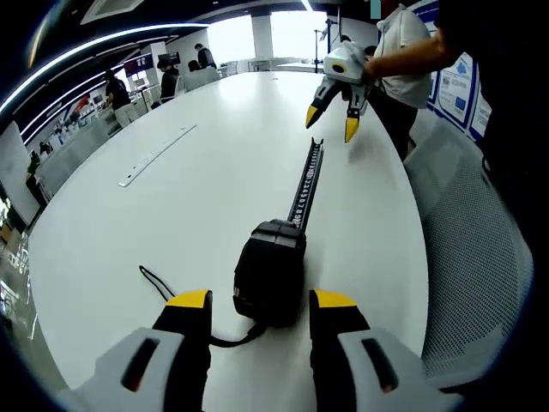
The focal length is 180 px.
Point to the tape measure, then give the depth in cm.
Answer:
[270, 270], 11.1 cm

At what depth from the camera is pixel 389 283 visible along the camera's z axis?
6.50 inches

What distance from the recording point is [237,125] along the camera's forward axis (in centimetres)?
45.2

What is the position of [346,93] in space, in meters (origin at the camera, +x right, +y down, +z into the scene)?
(0.168, -0.248, 0.307)

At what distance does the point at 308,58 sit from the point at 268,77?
14.510 ft

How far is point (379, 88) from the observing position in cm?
71.6

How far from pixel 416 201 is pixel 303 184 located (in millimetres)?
252

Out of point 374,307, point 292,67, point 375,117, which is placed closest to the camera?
point 374,307

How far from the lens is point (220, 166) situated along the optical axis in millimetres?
326

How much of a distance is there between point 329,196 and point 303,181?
0.157 ft

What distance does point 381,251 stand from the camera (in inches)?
7.62

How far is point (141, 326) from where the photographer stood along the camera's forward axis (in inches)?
5.44

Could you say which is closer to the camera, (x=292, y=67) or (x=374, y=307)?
(x=374, y=307)

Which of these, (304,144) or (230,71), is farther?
(230,71)

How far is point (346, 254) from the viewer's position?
197 millimetres

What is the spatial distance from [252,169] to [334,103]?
0.538 meters

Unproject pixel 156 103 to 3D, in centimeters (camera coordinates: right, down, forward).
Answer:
(-199.8, -188.1, 236.4)

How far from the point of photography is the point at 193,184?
0.965 feet
